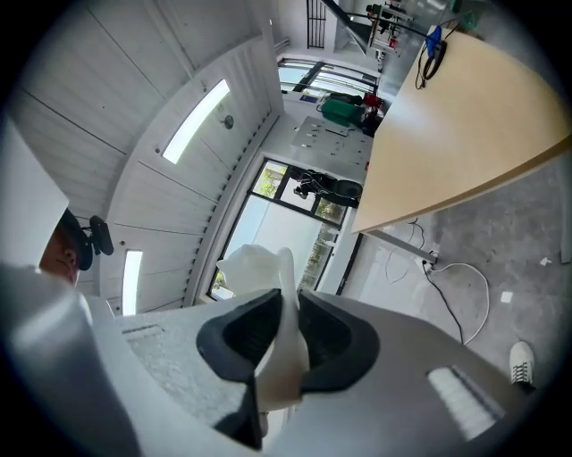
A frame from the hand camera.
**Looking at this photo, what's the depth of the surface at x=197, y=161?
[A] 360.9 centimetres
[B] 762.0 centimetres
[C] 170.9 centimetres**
C

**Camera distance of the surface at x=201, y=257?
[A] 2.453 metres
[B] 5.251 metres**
A

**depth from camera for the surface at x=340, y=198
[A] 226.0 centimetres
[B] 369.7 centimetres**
A

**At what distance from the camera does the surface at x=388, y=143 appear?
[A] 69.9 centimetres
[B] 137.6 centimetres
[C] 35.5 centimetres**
A

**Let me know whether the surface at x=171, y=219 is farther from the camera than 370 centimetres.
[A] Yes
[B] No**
B

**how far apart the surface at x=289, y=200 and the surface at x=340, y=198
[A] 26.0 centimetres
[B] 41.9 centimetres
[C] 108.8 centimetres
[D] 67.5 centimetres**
C

